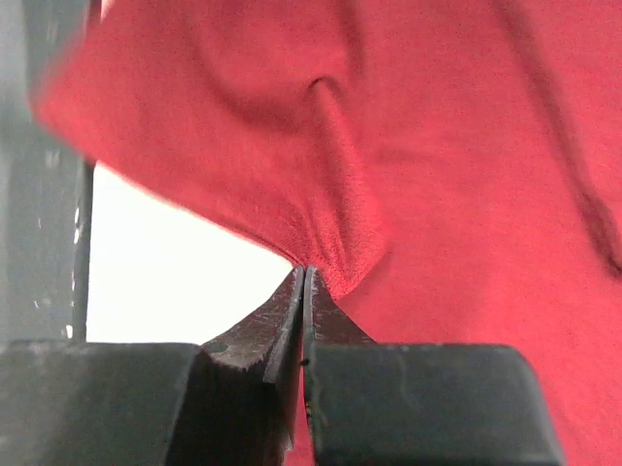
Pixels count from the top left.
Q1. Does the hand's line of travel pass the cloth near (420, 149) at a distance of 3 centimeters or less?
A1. no

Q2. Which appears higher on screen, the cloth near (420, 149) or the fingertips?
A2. In the image, the cloth near (420, 149) appears higher than the fingertips.

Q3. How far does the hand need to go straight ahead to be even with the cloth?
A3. Close to 7.6 centimeters.

